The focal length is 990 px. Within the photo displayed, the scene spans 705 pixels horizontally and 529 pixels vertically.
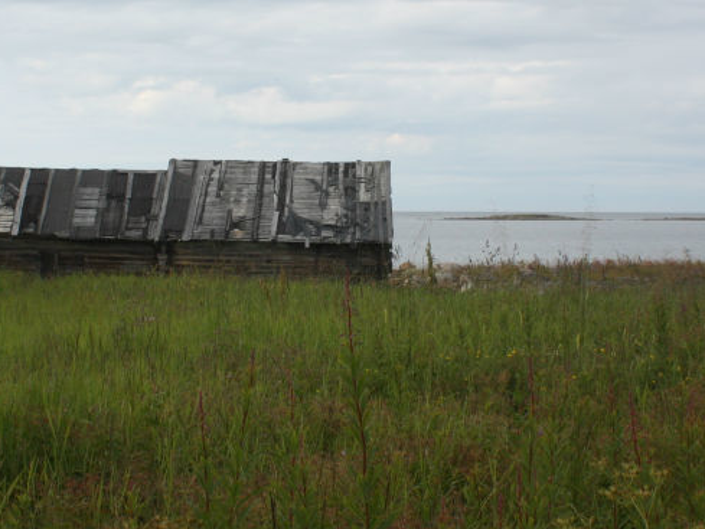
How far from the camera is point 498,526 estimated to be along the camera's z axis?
3428mm

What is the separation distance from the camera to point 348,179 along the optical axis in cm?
2123

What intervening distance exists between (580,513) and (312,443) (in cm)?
159

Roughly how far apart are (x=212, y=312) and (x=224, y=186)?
469 inches

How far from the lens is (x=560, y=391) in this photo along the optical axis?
6201mm

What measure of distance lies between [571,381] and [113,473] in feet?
9.83

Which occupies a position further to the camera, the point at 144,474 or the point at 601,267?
the point at 601,267

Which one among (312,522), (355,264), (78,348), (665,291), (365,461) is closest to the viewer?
(365,461)

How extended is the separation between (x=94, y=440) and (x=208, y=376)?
1.45 m

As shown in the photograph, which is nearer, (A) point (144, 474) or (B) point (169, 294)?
(A) point (144, 474)

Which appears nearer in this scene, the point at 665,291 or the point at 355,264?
the point at 665,291

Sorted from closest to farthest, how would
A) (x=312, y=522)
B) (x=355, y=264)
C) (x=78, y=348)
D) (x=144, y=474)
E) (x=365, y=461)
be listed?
(x=365, y=461)
(x=312, y=522)
(x=144, y=474)
(x=78, y=348)
(x=355, y=264)

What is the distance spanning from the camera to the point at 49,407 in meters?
5.58

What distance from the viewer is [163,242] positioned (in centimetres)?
2108

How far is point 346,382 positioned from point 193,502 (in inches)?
92.5

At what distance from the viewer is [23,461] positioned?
510 cm

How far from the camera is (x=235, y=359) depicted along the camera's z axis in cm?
741

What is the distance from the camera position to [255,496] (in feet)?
13.8

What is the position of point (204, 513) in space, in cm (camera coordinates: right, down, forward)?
(-57, 95, 382)

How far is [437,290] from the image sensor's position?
42.4 feet

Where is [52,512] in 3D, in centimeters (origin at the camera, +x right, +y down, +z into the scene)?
(-132, 108, 434)

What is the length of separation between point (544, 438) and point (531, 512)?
79cm

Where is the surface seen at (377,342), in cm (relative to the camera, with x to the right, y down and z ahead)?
(18, 61, 795)
